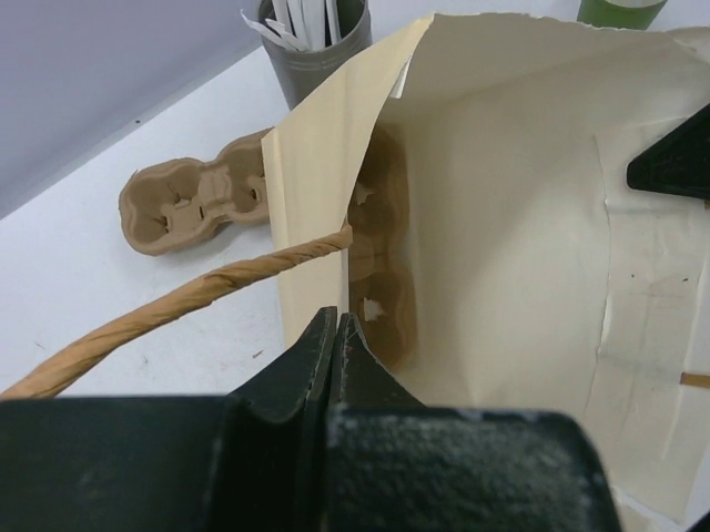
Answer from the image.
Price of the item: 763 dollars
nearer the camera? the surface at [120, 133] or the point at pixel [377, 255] the point at pixel [377, 255]
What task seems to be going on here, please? Possibly handling or packing a paper bag
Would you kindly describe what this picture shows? Dark gripper jaws are near the twisted handle of an open, pale paper bag on a white surface, with brown molded-pulp trays and a grey container of white strips nearby.
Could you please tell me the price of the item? The price of the item is 763 dollars.
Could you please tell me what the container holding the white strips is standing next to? It is standing next to the open paper bag, near its upper left edge.
